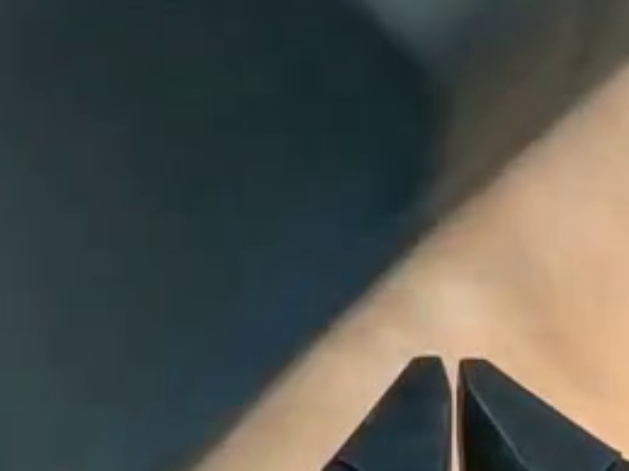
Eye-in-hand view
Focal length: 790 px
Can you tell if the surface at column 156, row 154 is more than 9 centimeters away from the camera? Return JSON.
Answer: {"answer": true}
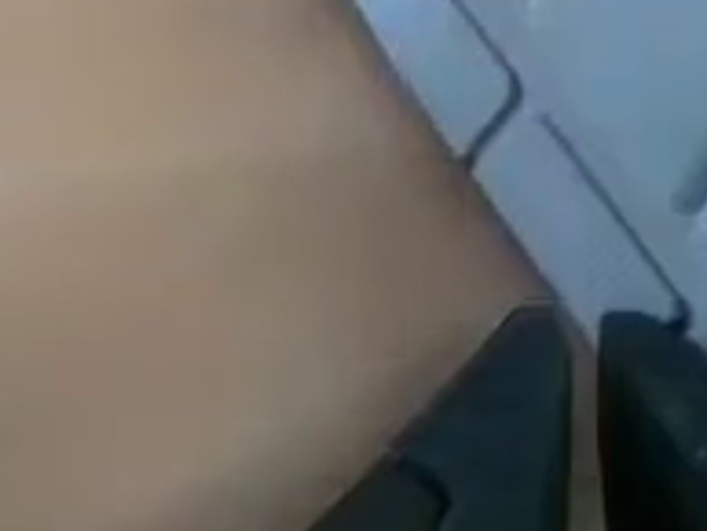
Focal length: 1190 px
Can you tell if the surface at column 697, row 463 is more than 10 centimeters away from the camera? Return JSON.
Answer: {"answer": false}
